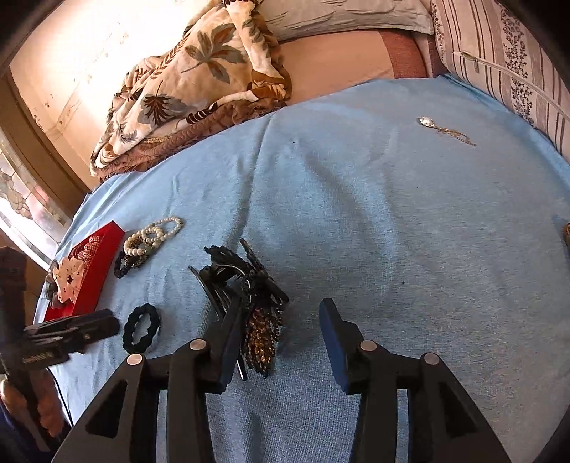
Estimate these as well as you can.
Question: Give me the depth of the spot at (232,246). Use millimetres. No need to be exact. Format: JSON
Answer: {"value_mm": 204}

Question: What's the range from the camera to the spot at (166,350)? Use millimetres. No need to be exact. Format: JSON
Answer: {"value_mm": 156}

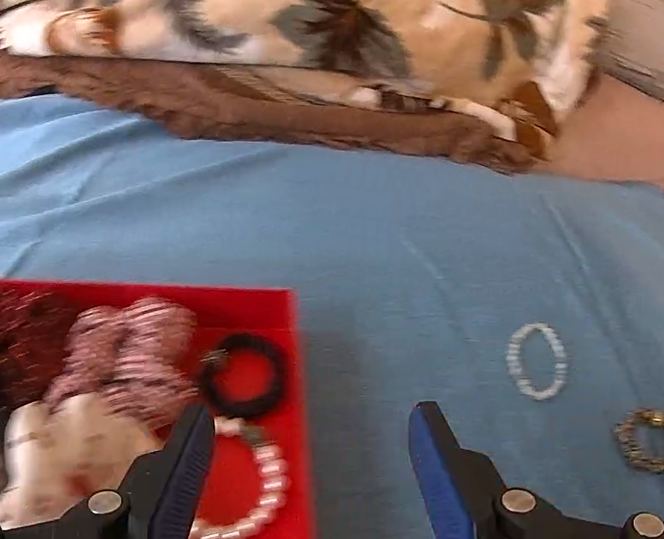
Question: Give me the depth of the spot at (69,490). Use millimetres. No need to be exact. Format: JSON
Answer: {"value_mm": 153}

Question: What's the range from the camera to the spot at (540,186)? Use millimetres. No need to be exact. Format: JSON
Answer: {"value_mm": 511}

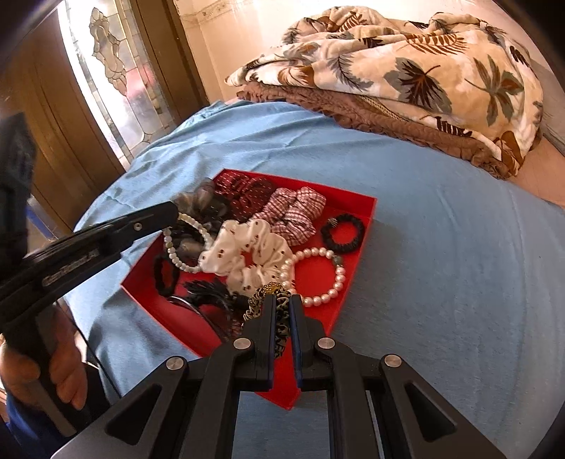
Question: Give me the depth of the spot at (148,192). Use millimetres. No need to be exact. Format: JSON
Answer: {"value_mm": 400}

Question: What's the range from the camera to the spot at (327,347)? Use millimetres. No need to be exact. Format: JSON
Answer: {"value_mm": 76}

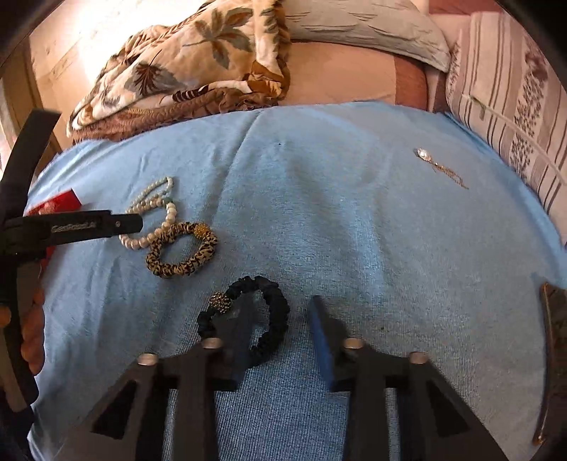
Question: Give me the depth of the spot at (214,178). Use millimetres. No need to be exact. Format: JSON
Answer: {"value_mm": 223}

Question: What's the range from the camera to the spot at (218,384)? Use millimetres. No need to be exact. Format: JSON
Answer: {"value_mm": 63}

